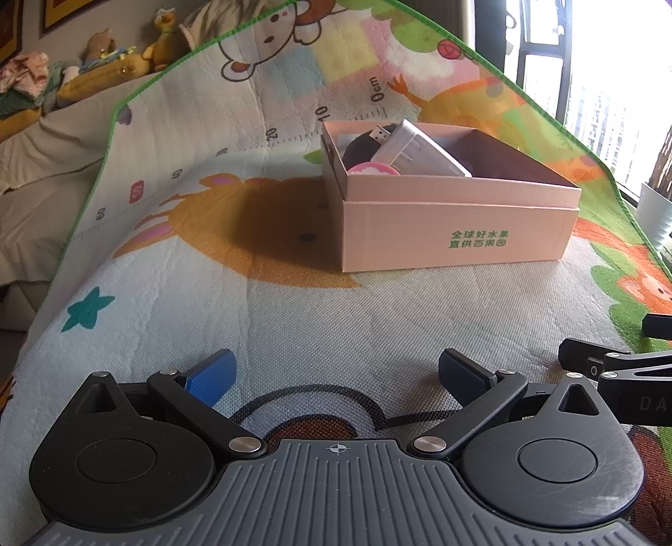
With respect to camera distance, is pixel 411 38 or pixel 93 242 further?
pixel 93 242

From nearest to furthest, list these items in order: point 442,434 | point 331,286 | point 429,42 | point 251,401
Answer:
point 442,434, point 251,401, point 331,286, point 429,42

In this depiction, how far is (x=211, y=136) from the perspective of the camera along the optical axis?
0.54 meters

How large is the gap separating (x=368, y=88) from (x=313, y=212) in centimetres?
32.3

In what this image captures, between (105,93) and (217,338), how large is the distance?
4.291 ft

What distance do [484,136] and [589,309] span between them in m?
0.24

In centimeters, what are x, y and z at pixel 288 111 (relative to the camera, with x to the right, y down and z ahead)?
(-8.9, -30.2, 51.2)

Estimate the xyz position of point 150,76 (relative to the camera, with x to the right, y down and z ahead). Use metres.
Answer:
(-0.715, -0.766, 0.856)

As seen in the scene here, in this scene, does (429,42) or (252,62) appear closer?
(429,42)

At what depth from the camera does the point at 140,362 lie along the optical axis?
14.2 centimetres

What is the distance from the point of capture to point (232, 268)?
0.21 meters

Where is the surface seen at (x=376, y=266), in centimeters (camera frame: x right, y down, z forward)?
(2.6, -0.7, 21.0)

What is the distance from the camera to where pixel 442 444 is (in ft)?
0.20

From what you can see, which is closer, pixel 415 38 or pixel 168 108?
pixel 415 38

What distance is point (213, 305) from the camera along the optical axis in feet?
0.60

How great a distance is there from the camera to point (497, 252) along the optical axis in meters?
0.21

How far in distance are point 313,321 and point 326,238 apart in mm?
90

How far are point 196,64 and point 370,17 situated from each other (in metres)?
0.35

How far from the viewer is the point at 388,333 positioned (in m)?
0.17

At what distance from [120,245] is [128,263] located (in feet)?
0.18

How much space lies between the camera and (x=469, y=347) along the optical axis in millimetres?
161

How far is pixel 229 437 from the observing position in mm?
63

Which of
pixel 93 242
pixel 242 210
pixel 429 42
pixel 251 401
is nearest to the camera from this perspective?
pixel 251 401
